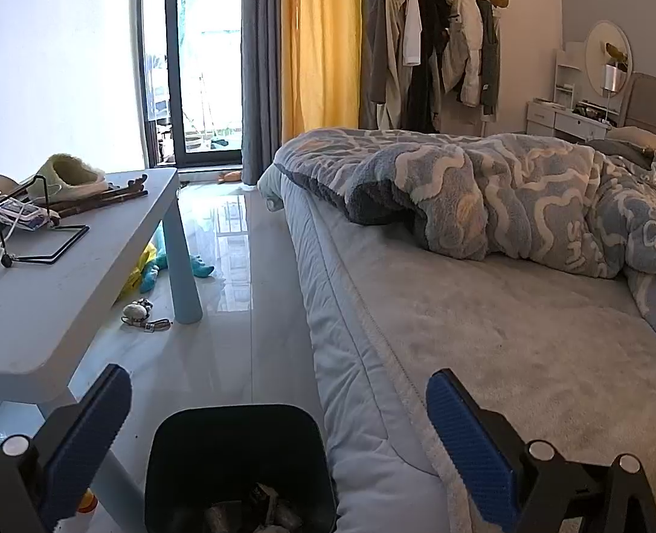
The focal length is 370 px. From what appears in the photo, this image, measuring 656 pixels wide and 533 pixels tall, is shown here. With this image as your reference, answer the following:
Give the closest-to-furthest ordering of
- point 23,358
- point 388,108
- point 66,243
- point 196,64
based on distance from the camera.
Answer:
point 23,358
point 66,243
point 388,108
point 196,64

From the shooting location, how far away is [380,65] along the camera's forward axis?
1709mm

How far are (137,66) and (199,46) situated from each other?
1.365ft

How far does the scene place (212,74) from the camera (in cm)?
208.2

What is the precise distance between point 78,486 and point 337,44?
7.164 feet

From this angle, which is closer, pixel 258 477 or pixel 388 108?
pixel 258 477

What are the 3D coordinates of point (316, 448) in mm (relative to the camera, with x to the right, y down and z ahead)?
(-10, 236, 444)

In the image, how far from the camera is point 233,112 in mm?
2257

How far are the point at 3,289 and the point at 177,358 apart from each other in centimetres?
58.8

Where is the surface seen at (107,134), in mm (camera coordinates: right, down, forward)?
(-1082, -670, 1532)

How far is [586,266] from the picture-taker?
1.756 ft

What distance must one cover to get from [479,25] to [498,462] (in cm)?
233.1

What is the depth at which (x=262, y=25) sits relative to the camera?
1.669 meters

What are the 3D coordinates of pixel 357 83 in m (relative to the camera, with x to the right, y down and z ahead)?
(0.194, -1.042, 1.944)

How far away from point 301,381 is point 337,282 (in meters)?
0.417

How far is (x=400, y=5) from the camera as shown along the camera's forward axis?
156.1 cm

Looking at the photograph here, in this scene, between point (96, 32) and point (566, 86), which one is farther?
point (566, 86)

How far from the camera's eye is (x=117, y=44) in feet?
4.967

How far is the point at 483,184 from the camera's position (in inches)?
20.96

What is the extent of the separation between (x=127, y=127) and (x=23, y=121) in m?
1.092

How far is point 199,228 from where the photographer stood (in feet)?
5.292

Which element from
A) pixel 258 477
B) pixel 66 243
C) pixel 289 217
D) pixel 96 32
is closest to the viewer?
pixel 66 243

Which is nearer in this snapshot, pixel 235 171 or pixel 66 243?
pixel 66 243
